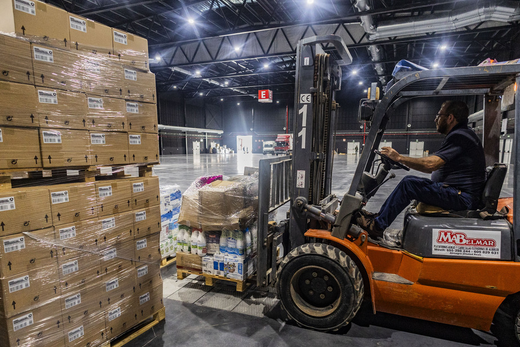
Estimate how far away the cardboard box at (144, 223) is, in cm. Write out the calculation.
Edge pixels: (159, 205), (135, 238)
Physical size ≈ 41.2 cm
Size in pixels = √((159 − 135)² + (238 − 205)²) = 41 px
Focal length ≈ 320 px
Distance = focal length × physical size / size in pixels = 320 × 41.2 / 41 = 321.6 cm
